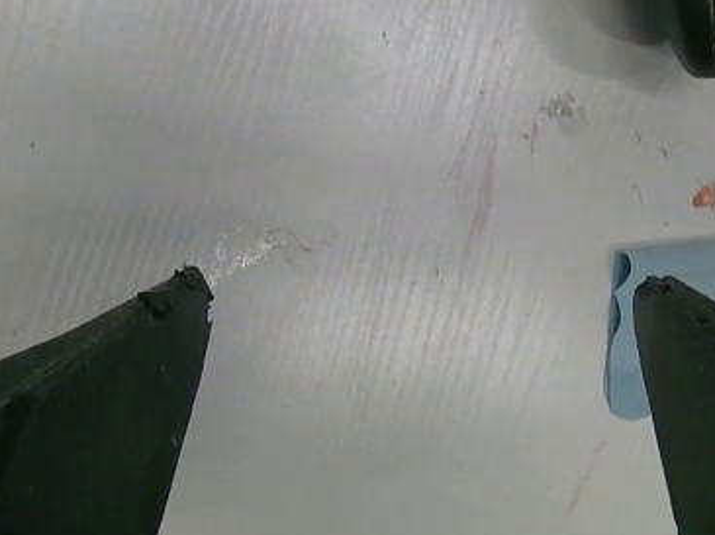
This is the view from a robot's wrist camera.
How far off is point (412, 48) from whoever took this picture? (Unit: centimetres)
22.3
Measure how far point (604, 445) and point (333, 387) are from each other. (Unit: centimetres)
11.2
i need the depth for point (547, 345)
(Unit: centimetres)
26.4
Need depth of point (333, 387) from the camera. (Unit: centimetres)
24.2
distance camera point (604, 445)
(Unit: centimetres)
28.4
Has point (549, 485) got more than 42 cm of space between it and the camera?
no
